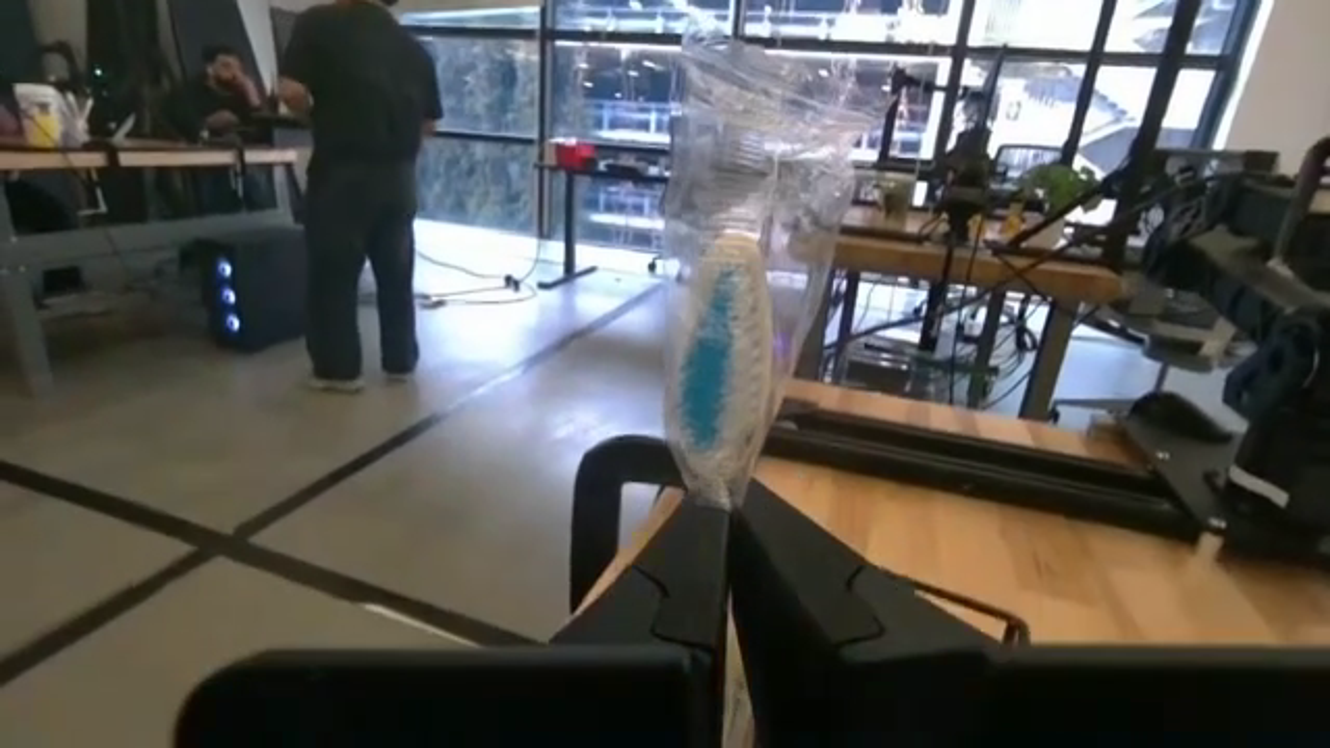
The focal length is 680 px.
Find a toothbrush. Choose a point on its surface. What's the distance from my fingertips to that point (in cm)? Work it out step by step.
Where the fingertips would meet: pixel (731, 498), depth: about 11.0 cm
Toothbrush: pixel (717, 387), depth: about 9.3 cm
Forward = object depth - fingertip depth = 9.3 - 11.0 = -1.7 cm
Right of the fingertips: about -0.3 cm
Down from the fingertips: about -1.8 cm
Distance = sqrt(forward^2 + right^2 + down^2) = sqrt((-1.7)^2 + (-0.3)^2 + (-1.8)^2) = 2.5 cm
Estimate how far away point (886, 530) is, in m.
0.445
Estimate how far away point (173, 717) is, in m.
1.259
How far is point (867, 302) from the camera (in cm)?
314.4
